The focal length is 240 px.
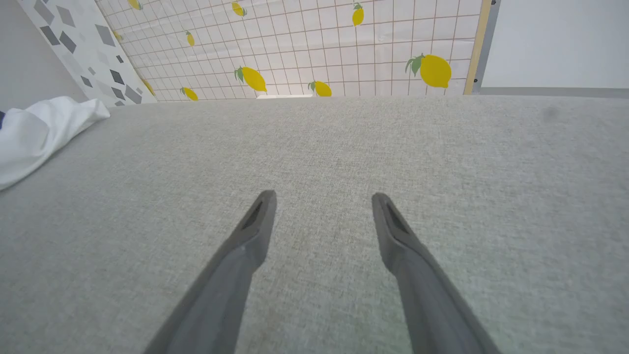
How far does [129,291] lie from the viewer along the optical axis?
0.122 metres

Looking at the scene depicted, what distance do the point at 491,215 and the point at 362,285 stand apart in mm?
75

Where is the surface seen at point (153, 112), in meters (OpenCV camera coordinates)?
(-0.239, -0.093, 0.353)

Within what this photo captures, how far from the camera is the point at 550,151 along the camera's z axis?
14.7 centimetres

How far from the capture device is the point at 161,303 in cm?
11.4

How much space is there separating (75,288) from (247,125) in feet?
0.596

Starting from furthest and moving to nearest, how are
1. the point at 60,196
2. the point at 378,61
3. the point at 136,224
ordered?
1. the point at 378,61
2. the point at 60,196
3. the point at 136,224

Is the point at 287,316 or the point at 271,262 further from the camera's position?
the point at 271,262

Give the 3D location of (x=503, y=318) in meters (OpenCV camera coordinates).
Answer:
(0.069, 0.053, 0.085)

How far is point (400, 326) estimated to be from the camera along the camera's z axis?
0.295 ft

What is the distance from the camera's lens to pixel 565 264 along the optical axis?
0.094 metres

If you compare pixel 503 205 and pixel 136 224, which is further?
pixel 136 224

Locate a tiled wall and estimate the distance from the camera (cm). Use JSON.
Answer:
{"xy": [319, 44], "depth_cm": 71.3}

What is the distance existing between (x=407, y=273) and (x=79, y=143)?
1.375ft

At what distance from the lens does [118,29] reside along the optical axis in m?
0.911

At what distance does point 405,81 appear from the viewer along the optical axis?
27.65 inches

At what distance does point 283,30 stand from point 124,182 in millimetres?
684

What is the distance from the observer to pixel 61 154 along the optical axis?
0.293 m
